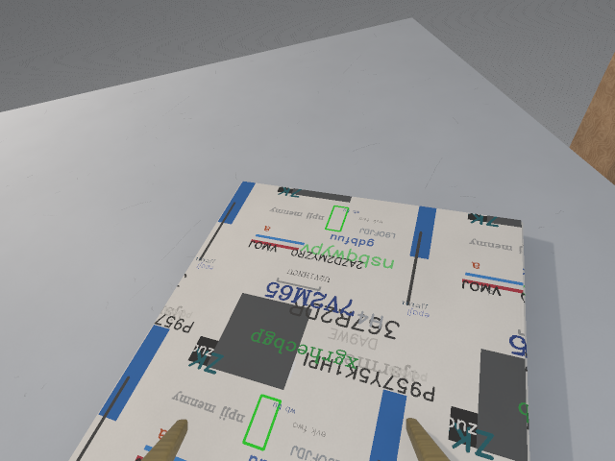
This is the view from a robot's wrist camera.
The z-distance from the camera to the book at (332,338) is 17 centimeters.
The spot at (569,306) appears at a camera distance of 18 centimeters.
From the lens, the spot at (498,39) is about 171 centimeters away.
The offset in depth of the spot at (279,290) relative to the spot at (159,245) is -4 centimeters.
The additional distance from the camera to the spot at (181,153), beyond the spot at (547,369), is 13 centimeters.
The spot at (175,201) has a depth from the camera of 26 centimeters.
